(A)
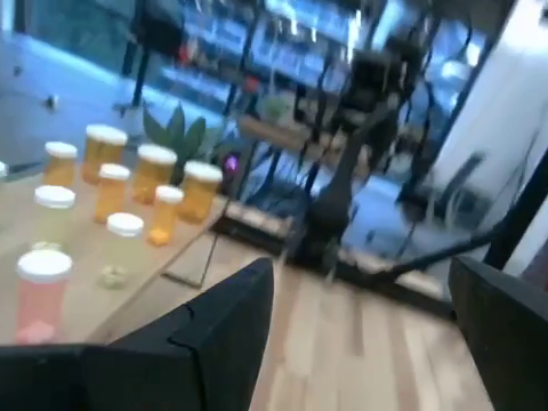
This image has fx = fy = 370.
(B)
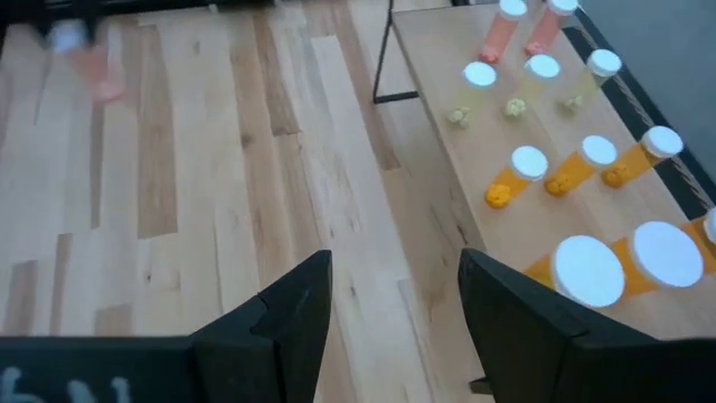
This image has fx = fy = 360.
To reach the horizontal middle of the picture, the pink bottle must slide left.
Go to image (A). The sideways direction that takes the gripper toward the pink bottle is left.
